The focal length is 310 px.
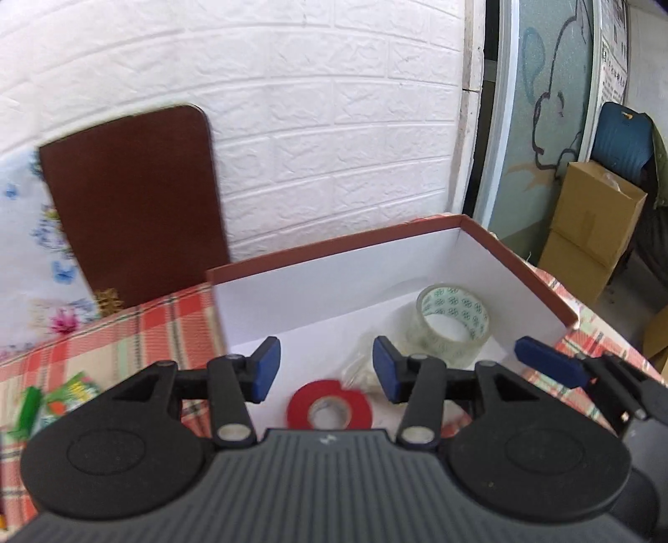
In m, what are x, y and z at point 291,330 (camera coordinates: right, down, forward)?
(-0.037, 0.065, 0.336)

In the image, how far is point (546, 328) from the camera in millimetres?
246

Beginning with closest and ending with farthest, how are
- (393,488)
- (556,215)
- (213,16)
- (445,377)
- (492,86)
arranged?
(393,488) < (445,377) < (213,16) < (492,86) < (556,215)

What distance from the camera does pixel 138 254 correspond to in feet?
1.130

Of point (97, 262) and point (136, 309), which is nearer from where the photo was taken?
point (97, 262)

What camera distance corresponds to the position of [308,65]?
1.164 ft

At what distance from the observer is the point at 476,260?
32.7 centimetres

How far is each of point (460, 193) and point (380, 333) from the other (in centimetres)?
45.3

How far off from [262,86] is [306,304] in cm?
27.8

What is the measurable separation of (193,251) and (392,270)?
9.97 inches

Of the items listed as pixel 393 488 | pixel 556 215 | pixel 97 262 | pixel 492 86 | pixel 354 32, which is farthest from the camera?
pixel 556 215

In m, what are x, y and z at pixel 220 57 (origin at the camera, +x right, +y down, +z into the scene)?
(-0.125, -0.255, 0.295)

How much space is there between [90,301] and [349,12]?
0.539 meters

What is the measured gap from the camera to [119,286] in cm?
34.9

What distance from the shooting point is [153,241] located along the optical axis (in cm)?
34.9

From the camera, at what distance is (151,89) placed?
27.3cm

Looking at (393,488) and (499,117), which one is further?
(499,117)

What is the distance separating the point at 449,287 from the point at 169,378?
0.312 meters

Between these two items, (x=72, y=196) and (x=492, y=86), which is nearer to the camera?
(x=72, y=196)

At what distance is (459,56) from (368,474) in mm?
657

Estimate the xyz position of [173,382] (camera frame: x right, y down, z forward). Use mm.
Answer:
(-44, 32, 79)

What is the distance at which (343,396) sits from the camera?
257mm

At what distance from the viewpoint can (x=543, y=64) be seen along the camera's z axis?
551mm
